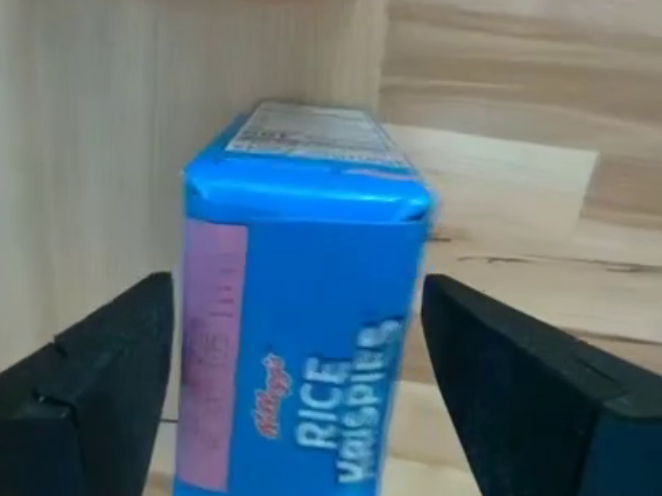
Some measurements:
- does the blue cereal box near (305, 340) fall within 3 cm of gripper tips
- Yes
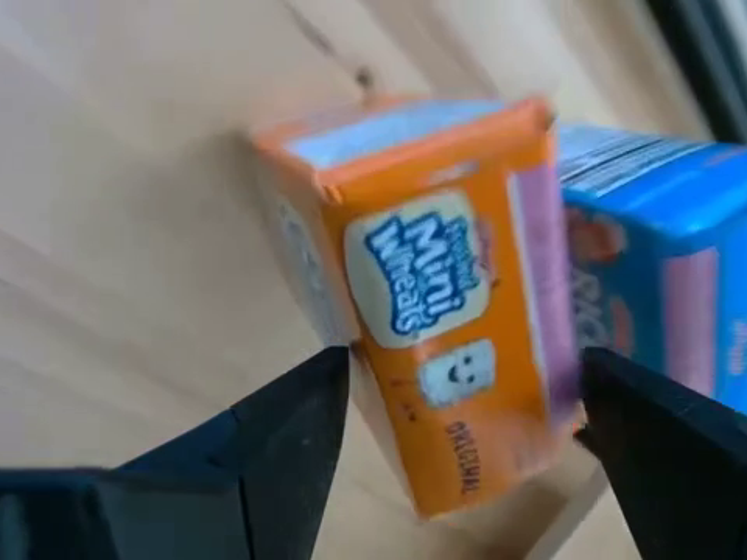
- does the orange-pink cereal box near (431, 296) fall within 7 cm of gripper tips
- Yes
